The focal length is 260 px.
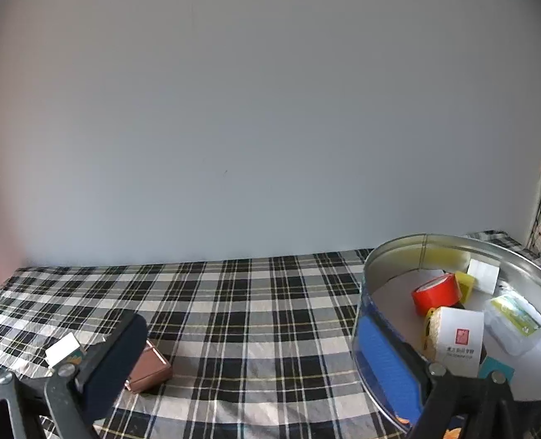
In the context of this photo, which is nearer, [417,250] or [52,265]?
[417,250]

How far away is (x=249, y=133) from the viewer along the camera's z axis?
341 millimetres

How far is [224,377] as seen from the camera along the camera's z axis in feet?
0.588

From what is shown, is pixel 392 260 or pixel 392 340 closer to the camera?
pixel 392 340

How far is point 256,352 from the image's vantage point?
0.208 metres

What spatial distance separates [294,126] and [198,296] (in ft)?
0.859

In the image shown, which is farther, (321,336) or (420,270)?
(420,270)

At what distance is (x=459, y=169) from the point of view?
37.4cm

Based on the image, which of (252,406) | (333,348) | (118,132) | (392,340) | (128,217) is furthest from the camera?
(128,217)

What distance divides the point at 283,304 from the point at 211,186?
194 millimetres

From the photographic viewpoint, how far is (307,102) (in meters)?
0.332

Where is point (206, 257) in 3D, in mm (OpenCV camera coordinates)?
(-100, 59, 388)

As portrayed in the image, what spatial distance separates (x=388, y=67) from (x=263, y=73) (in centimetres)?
19.6

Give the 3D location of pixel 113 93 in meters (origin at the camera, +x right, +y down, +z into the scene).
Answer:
(-0.235, -0.203, 0.304)

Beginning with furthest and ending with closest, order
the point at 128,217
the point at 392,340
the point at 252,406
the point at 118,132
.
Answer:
the point at 128,217, the point at 118,132, the point at 252,406, the point at 392,340

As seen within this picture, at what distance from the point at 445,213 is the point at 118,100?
1.938 ft

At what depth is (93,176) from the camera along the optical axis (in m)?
0.338

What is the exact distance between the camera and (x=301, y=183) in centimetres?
36.7

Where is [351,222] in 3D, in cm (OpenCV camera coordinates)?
(12.8, 0.3, 39.0)

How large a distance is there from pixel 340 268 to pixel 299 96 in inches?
9.85

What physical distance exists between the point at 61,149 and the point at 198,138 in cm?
25.6

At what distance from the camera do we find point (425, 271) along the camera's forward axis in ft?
0.955

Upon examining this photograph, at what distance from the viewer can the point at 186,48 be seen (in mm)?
295
